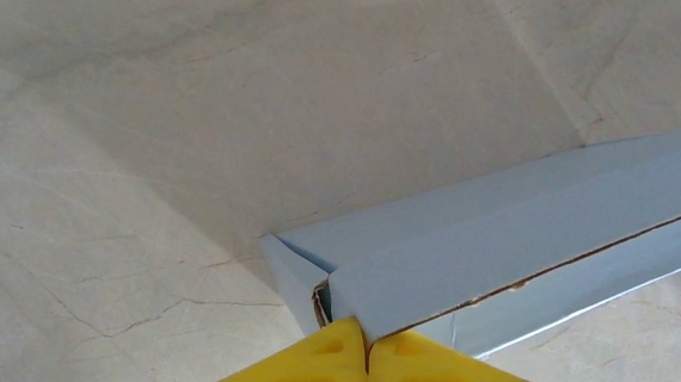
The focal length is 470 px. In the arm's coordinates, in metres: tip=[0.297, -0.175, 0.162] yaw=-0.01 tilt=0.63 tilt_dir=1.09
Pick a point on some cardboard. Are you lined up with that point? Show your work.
Cardboard: pixel (612, 198)
Going straight down, the gripper lands at: (276, 277)
Error right in the image ≈ 0.074 m
Error up in the image ≈ 0.031 m
Image right, in the arm's axes = (cos(yaw), sin(yaw)) = (cos(-0.01), sin(-0.01)) = (1.000, -0.010)
Image up, in the arm's axes = (-sin(yaw), cos(yaw)) = (0.010, 1.000)
Move = error right × image right + error up × image up = 0.074 × (1.000, -0.010) + 0.031 × (0.010, 1.000) = (0.074, 0.030) m
Goal = tip + move = (0.297, -0.175) + (0.074, 0.030) = (0.371, -0.145) m
Distance to move = √(0.074² + 0.030²) = 0.080 m
Lined up (within 0.02 m)? 0.080 ≥ 0.02, so no
